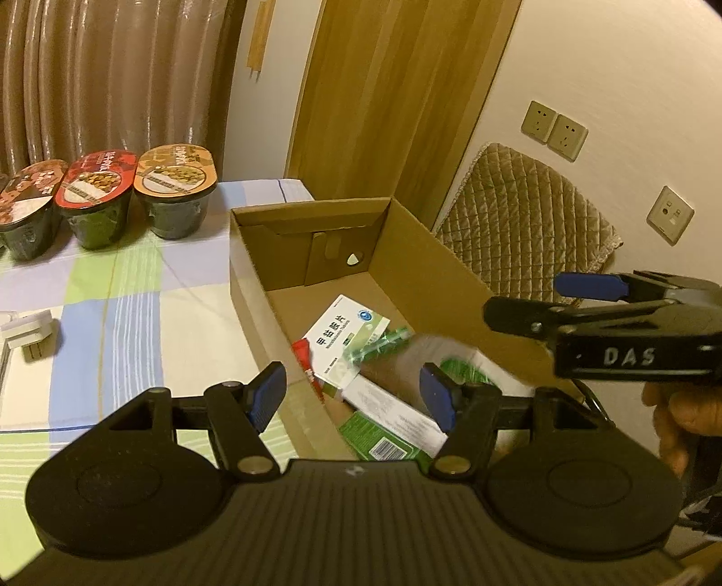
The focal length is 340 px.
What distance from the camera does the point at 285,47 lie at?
60.4 cm

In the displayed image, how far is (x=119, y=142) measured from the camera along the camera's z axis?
106.7 centimetres

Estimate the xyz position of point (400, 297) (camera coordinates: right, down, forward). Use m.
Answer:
(0.060, 0.013, 0.455)

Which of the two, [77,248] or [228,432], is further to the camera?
[77,248]

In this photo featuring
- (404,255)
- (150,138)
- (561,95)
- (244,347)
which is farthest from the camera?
(150,138)

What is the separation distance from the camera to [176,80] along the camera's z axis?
1.005m

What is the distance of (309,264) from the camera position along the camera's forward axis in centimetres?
42.8

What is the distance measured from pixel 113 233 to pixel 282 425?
0.367 metres

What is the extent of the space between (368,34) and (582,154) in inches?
20.31

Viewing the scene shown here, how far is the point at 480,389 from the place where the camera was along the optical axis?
0.319 ft

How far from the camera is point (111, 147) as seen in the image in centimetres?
106.0

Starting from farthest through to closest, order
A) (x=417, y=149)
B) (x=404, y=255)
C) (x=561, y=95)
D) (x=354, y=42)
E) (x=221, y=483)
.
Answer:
(x=417, y=149) → (x=561, y=95) → (x=354, y=42) → (x=404, y=255) → (x=221, y=483)

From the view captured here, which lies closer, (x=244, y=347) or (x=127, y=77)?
(x=244, y=347)

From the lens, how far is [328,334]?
368 millimetres

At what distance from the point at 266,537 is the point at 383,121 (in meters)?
0.767

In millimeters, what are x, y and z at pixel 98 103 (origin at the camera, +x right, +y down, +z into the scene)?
(-1022, -738, 892)

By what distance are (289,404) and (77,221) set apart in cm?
38.4

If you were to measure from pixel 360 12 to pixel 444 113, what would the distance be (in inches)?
13.59

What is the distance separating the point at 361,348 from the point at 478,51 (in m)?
0.758

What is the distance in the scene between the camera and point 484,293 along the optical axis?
1.080 ft

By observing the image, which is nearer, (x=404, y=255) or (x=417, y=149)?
(x=404, y=255)

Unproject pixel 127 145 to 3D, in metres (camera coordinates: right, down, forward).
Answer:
(-0.960, -0.600, 1.090)

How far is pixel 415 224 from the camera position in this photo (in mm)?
399
